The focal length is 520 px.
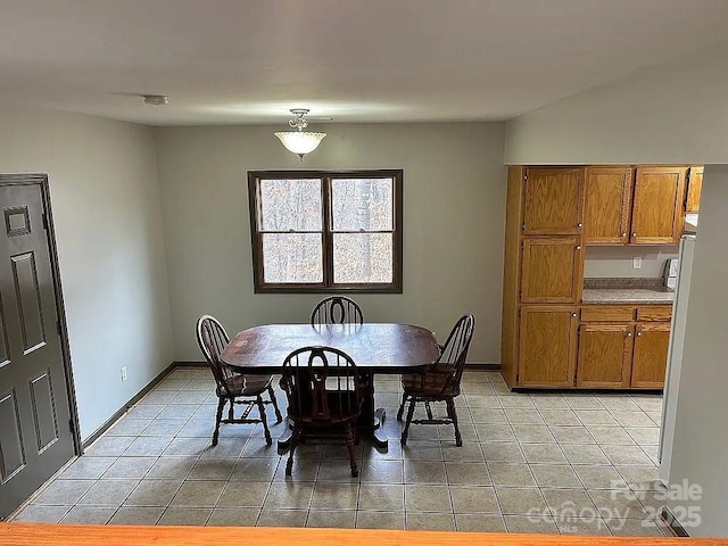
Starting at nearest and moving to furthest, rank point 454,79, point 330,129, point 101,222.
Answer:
point 454,79 < point 101,222 < point 330,129

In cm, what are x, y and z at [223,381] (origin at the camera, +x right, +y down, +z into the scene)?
(-104, 81, 388)

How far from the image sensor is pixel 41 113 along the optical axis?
11.4 feet

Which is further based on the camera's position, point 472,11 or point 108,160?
point 108,160

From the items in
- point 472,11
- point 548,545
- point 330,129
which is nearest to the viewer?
point 548,545

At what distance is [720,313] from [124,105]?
363 centimetres

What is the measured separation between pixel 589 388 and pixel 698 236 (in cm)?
247

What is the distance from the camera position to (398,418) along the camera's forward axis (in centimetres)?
432

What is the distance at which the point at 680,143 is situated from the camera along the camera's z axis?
2088mm

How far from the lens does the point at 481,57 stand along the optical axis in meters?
1.92

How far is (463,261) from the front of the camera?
5.24m

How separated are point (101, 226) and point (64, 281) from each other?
68cm

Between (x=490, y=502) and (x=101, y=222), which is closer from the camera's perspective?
(x=490, y=502)

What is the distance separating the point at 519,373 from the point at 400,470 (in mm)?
1770

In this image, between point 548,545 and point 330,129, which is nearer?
point 548,545

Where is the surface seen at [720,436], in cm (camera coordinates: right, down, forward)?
(176, 81, 257)

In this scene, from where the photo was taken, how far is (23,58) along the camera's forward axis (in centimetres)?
189

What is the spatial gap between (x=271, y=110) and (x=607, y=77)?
2.24 meters

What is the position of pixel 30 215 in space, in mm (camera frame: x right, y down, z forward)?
(-2151, -370, 3361)

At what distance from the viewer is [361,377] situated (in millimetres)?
3943

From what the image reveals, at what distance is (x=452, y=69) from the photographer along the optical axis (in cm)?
217

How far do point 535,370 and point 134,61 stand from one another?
415 cm

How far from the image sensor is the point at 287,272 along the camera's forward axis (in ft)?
17.7
